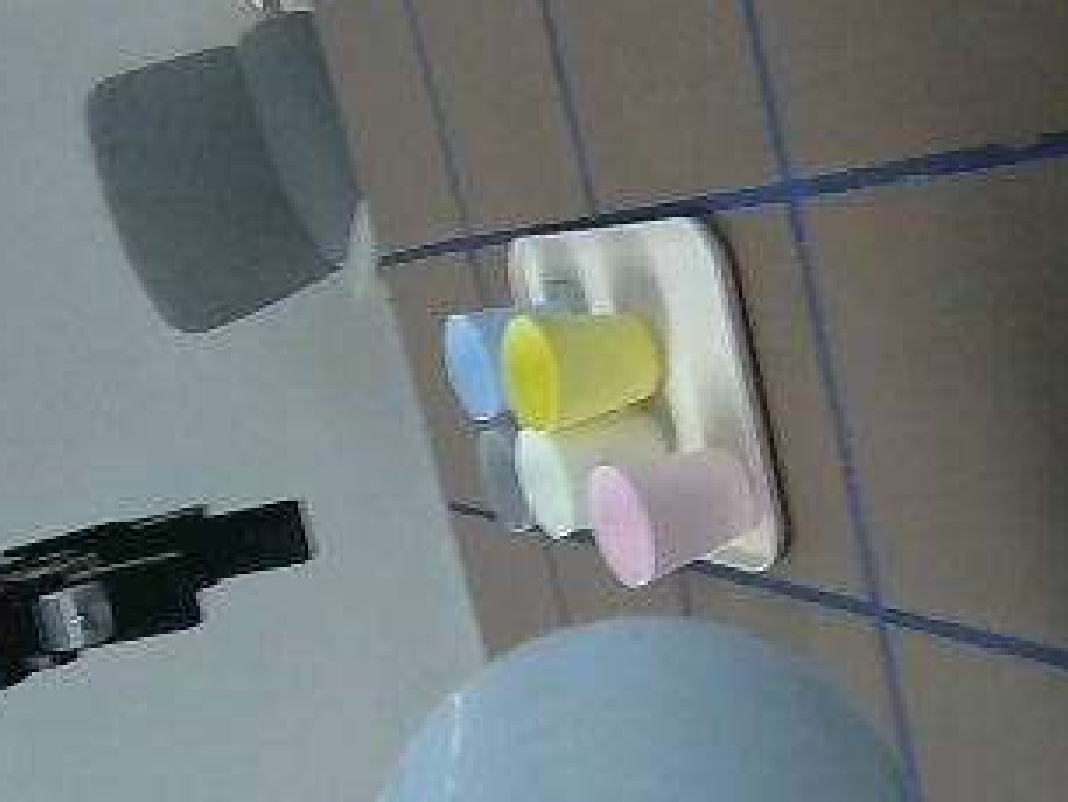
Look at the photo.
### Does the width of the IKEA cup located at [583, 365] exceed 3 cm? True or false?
true

